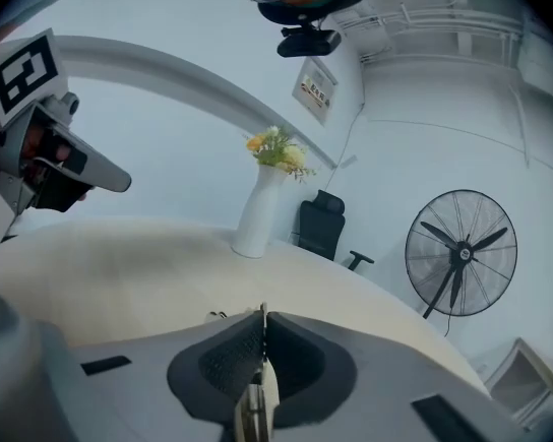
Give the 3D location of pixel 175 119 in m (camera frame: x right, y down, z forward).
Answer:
(-0.610, -0.647, 0.755)

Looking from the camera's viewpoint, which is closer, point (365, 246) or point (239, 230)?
point (239, 230)

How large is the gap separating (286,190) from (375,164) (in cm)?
109.9

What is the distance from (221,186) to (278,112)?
0.702m

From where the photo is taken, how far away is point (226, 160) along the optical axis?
107.1 centimetres

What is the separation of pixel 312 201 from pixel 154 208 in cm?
151.6

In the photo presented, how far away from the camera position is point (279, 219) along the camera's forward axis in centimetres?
151.0

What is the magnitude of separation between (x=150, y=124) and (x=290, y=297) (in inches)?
44.41

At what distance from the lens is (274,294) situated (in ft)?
0.924

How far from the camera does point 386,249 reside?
4.494 feet

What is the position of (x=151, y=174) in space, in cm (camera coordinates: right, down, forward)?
(-75.9, -30.6, 76.7)

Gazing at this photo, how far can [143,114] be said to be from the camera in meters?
0.621

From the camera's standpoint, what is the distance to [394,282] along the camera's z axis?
1245 millimetres

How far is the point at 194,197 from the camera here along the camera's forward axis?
999 mm

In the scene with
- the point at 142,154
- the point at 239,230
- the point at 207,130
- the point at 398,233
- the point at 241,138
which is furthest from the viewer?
the point at 398,233

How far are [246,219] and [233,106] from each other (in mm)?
1026

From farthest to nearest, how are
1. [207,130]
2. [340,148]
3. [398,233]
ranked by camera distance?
1. [340,148]
2. [398,233]
3. [207,130]

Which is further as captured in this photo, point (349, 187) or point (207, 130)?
point (349, 187)

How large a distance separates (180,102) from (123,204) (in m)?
0.729

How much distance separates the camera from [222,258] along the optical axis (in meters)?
0.354

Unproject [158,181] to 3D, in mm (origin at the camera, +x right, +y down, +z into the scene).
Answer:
(-737, -265, 804)

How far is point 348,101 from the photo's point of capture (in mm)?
1567

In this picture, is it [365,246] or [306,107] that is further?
[365,246]
